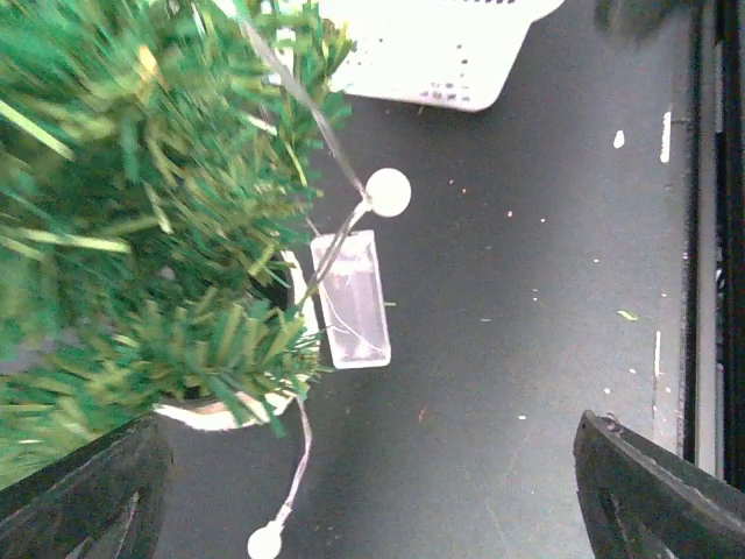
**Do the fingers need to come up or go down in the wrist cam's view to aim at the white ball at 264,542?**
down

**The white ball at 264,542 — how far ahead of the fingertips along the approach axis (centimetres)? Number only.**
8.2

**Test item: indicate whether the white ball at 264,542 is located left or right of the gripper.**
left

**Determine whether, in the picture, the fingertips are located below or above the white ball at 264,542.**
above

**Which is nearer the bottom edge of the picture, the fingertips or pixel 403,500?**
pixel 403,500

